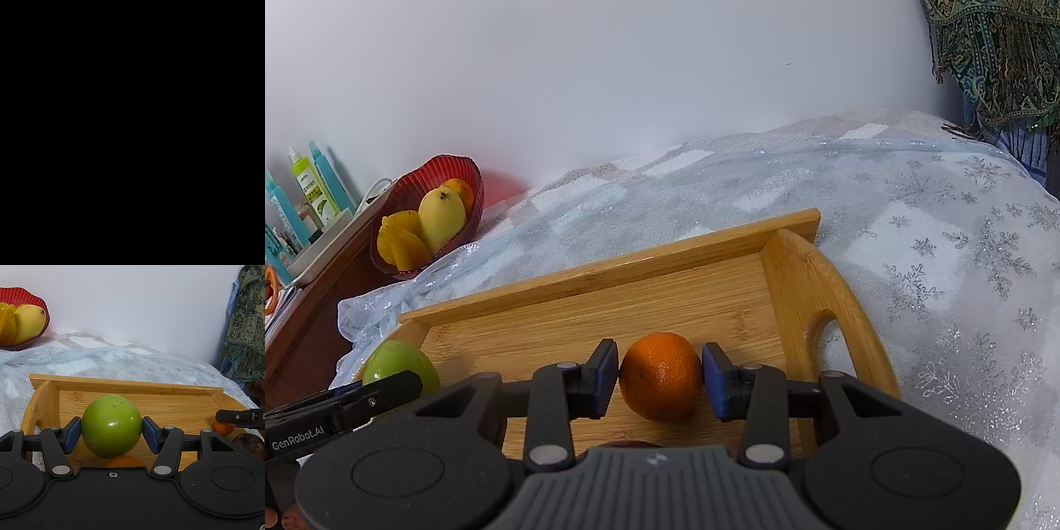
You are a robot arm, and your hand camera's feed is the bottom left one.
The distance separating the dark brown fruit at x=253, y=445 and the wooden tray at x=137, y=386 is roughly nineteen centimetres.
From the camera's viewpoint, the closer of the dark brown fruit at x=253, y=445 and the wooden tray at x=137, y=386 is the dark brown fruit.
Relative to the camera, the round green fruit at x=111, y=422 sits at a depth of thirteen centimetres.
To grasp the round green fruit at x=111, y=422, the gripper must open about five centimetres.
